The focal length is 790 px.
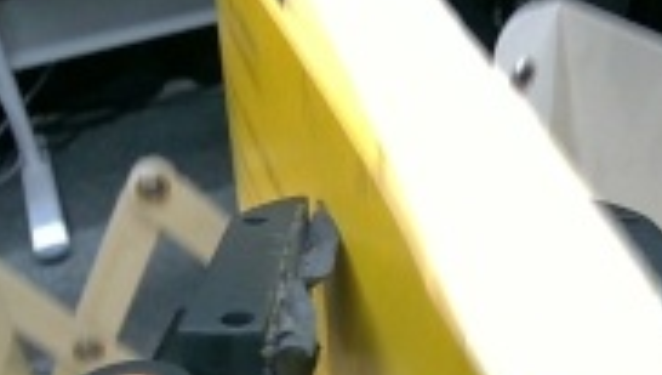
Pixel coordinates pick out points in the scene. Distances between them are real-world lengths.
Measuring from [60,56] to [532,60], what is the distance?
165.6 cm

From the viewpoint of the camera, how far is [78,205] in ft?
5.636

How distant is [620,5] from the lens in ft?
4.082

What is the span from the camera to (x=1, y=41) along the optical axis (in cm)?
171.1

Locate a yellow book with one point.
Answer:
(467, 267)

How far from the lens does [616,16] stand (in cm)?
125.4

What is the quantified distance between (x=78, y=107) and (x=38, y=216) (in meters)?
0.454

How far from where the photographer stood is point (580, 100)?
251 mm

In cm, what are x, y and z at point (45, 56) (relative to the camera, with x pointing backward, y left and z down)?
(-174.8, 60.1, -27.2)

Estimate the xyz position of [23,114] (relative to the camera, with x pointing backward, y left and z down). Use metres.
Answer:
(-1.752, 0.654, -0.150)

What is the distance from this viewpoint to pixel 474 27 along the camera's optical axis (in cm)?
129.5

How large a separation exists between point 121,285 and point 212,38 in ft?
6.270

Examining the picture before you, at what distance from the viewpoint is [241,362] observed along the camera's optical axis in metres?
0.077

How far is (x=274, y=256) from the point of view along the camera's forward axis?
0.308ft

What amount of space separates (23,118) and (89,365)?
163.0cm
